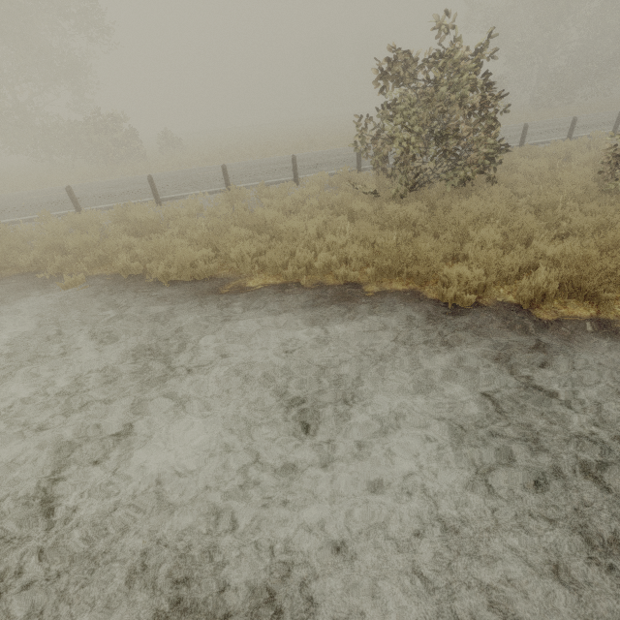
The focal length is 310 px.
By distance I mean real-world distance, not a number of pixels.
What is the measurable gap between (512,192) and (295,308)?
7.61m

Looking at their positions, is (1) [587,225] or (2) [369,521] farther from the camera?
(1) [587,225]

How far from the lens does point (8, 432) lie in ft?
12.2

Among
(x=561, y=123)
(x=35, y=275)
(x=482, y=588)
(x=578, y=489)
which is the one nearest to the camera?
(x=482, y=588)

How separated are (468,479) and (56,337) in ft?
20.6

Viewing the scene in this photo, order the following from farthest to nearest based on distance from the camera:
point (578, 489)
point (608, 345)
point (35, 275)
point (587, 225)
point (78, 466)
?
point (35, 275), point (587, 225), point (608, 345), point (78, 466), point (578, 489)

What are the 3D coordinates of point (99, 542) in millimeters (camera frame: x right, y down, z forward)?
(-1800, 1982, 2648)

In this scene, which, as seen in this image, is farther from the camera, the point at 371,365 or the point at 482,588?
the point at 371,365

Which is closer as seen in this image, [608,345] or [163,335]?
[608,345]

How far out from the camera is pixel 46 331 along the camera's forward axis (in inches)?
212

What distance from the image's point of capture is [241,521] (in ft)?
8.82

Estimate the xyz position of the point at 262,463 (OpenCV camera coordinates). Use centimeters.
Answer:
(-48, 153, 309)

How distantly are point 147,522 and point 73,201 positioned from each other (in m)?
11.5

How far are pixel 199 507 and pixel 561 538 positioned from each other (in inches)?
117

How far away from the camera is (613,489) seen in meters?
2.58

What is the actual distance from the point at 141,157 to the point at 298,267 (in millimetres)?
21603

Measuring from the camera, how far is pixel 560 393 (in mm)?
3383

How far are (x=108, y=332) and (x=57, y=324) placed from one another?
1.20 metres

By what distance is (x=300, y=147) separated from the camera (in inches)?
818

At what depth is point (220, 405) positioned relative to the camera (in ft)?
12.2

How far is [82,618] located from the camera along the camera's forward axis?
226 cm

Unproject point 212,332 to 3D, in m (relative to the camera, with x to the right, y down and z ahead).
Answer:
(-1.54, 0.36, 4.91)

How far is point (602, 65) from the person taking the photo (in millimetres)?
27297
